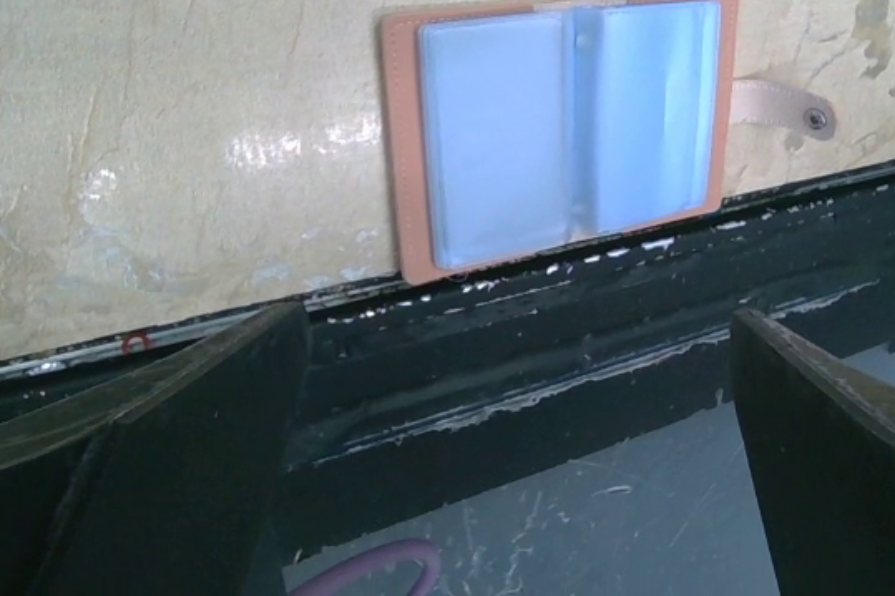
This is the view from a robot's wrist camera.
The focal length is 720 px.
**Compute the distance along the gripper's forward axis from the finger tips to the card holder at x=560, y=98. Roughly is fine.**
about 138 mm

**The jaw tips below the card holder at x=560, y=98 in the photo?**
yes

